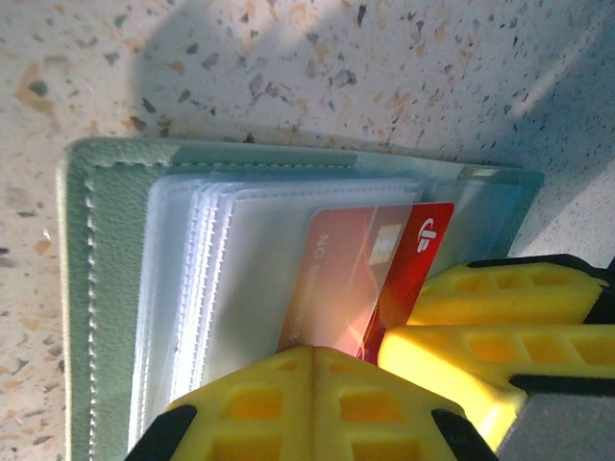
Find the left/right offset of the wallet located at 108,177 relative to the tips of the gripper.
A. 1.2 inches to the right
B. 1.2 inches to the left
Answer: B. 1.2 inches to the left
